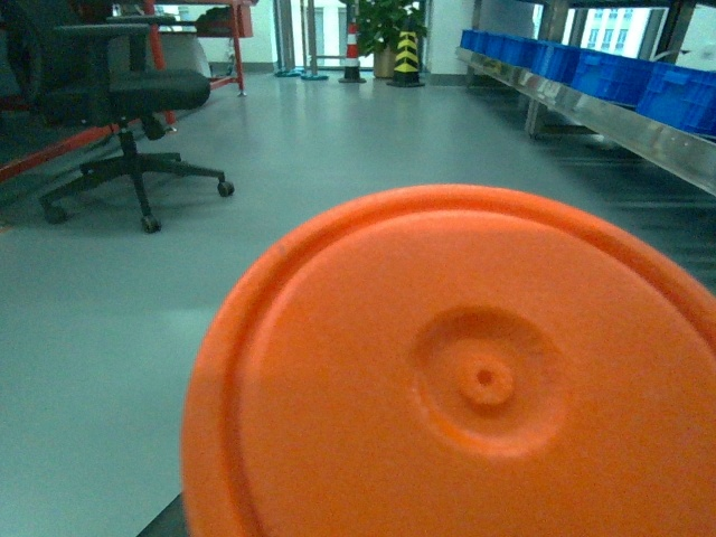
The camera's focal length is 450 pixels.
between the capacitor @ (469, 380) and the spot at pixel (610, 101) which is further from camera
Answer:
That's the spot at pixel (610, 101).
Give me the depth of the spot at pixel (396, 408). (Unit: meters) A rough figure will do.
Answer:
It's about 0.08 m away.
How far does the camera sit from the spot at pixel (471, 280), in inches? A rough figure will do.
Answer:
Somewhere near 3 in.
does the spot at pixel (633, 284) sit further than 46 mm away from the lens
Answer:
Yes.
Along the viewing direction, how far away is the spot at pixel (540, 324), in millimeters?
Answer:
Its depth is about 81 mm.
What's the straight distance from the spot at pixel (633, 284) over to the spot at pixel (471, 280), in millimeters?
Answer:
roughly 31 mm
